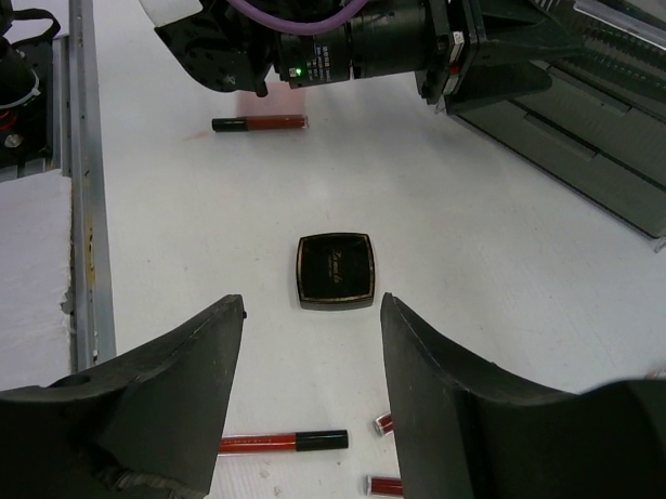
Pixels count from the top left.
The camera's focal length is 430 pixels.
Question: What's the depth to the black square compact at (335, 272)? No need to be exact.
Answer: 36cm.

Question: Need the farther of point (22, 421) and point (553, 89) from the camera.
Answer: Point (553, 89).

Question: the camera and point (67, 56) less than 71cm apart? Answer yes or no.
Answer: Yes.

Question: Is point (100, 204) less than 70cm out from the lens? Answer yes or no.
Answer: Yes.

